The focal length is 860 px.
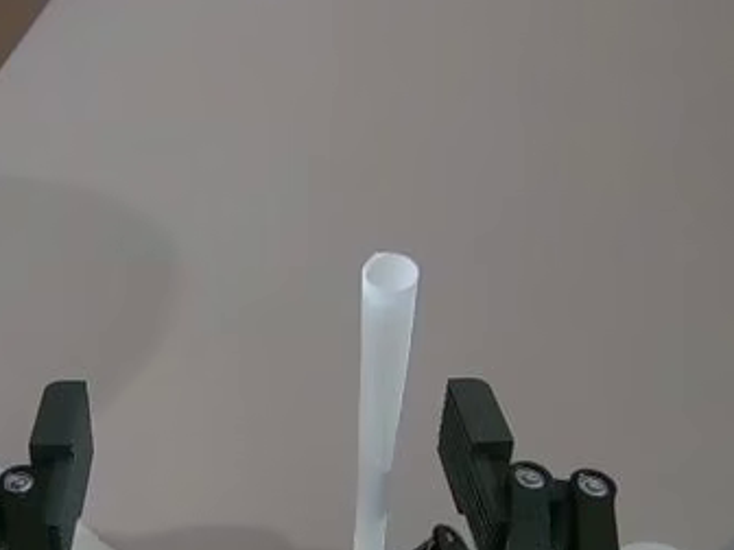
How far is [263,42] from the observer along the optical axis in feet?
2.524

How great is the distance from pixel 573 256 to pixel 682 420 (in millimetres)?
172

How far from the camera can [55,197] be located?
2.497ft

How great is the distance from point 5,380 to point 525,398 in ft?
1.551

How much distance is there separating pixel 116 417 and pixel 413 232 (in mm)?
321

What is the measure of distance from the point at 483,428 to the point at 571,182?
2.102 ft

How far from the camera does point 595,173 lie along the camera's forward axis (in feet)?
2.590

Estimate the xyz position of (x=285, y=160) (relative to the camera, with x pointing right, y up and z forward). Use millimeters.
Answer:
(-75, 105, 780)

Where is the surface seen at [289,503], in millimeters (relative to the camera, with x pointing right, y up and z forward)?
(-72, -210, 801)

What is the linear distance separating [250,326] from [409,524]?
0.233 m

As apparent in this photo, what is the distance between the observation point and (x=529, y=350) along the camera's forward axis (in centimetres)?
79.8

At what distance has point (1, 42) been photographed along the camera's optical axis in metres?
0.720

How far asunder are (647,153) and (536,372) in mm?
214

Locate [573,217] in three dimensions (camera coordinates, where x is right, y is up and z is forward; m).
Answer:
(0.179, 0.052, 0.792)

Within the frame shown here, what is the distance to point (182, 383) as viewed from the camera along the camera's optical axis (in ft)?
2.569

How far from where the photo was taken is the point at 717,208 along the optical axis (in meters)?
0.793

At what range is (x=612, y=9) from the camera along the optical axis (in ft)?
2.546

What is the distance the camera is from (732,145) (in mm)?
788
